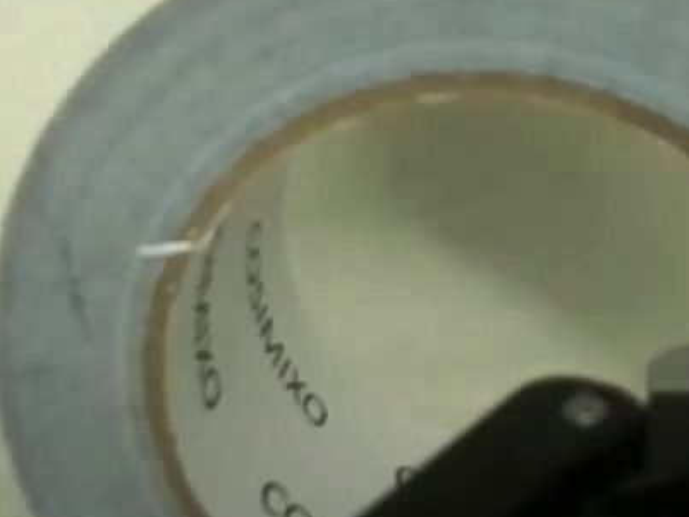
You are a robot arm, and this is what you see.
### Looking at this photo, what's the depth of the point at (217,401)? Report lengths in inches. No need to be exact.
Depth: 7 in.

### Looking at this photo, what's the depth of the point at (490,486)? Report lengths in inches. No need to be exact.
Depth: 4 in.

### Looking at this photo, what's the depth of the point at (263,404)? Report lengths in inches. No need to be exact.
Depth: 8 in.

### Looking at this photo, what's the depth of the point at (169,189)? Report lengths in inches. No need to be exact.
Depth: 6 in.

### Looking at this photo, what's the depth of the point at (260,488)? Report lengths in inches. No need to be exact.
Depth: 7 in.

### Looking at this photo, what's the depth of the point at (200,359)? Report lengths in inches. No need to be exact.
Depth: 7 in.

